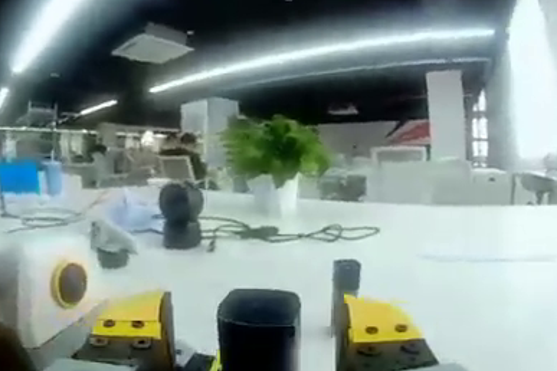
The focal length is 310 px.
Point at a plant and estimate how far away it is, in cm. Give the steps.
Pixel: (278, 148)
Endpoints: (272, 119), (279, 186)
Size in pixels = sqrt((279 - 272)**2 + (186 - 119)**2) = 67 px
Physical size ~ 20.8 cm
Depth = focal length * physical size / size in pixels = 310 * 20.8 / 67 = 96.2 cm
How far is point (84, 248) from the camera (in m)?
0.138
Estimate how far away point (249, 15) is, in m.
3.273
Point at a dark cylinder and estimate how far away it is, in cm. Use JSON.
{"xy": [256, 318], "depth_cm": 8.8}
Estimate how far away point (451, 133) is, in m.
4.115
